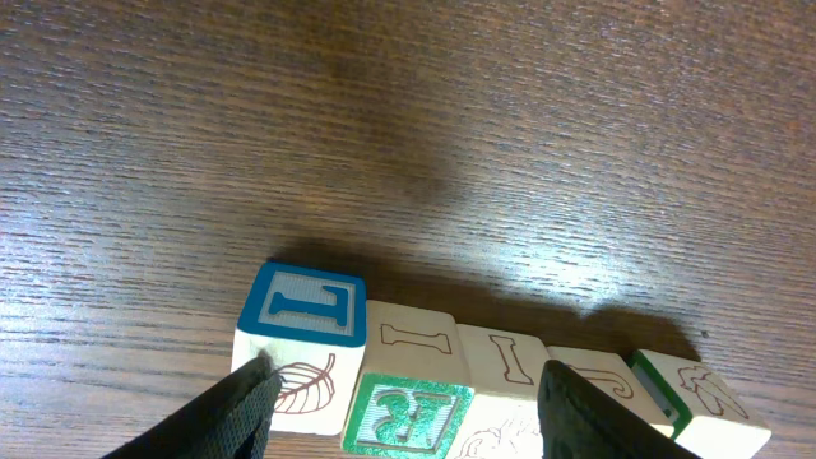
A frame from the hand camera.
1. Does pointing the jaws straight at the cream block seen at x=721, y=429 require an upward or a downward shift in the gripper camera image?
down
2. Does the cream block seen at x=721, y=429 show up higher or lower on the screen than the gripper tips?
lower
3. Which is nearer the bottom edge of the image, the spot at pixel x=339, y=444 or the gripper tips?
the spot at pixel x=339, y=444
